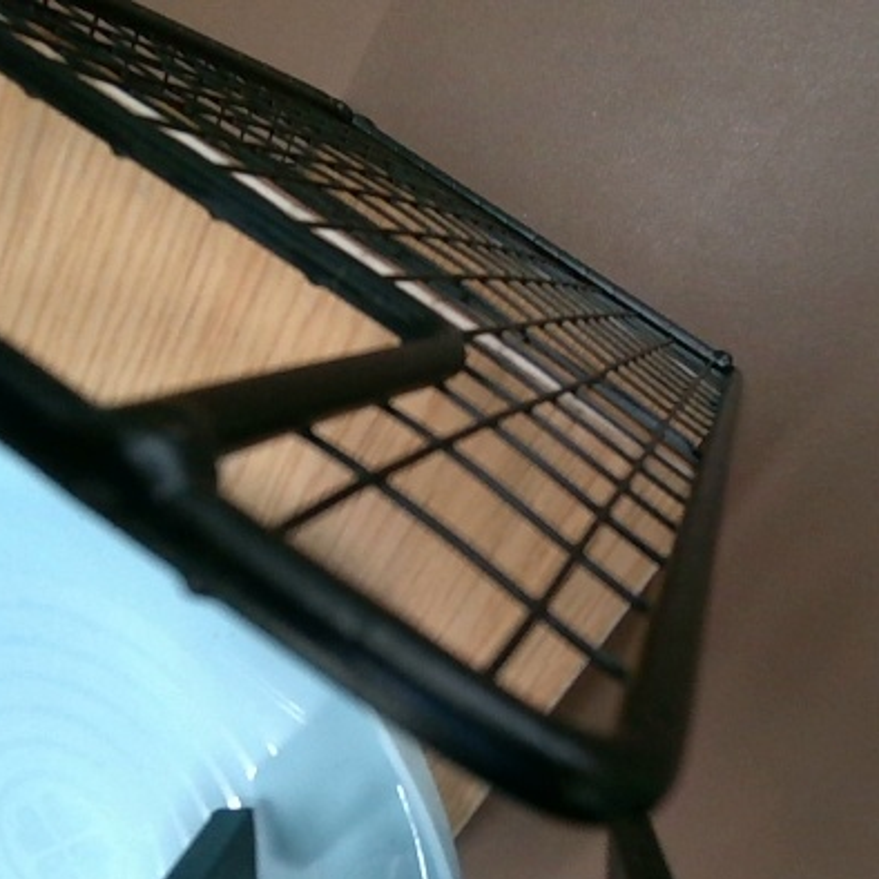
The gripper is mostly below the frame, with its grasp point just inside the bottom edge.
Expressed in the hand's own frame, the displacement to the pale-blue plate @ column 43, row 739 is 7.6 cm left, 2.1 cm up and 0.4 cm forward.
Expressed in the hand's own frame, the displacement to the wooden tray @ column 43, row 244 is 6.4 cm left, 11.0 cm up and 0.8 cm back.
